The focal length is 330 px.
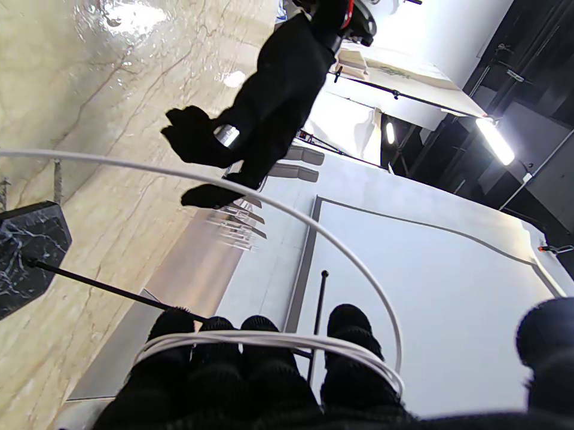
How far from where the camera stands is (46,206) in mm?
253

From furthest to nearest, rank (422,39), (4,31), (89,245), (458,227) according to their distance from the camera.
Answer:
(422,39)
(458,227)
(89,245)
(4,31)

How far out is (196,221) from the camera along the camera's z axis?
0.869 meters

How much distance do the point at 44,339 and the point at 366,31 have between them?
0.424m

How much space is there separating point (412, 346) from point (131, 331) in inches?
24.27

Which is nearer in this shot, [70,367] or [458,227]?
[70,367]

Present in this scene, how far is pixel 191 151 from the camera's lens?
242 mm

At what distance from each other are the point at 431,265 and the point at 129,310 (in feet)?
2.854

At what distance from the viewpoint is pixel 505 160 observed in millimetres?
3187

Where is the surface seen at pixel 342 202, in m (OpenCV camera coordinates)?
(0.201, -0.045, 1.201)

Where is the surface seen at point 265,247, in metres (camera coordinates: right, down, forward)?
(-0.060, 0.088, 0.883)

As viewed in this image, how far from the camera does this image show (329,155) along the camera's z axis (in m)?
1.463

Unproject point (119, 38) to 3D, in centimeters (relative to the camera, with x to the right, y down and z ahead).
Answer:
(-15.1, -16.0, 28.5)

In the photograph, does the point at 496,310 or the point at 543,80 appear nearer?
the point at 496,310

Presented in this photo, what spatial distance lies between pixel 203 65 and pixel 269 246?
515 mm

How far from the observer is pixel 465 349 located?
2.678 ft

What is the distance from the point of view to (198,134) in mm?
234

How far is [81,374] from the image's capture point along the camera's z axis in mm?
439

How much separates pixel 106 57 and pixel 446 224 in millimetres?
1241

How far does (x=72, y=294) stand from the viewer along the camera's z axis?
1.152 feet

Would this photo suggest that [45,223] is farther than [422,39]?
No

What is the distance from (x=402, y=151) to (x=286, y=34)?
5586 millimetres

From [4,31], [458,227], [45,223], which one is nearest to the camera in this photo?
[4,31]
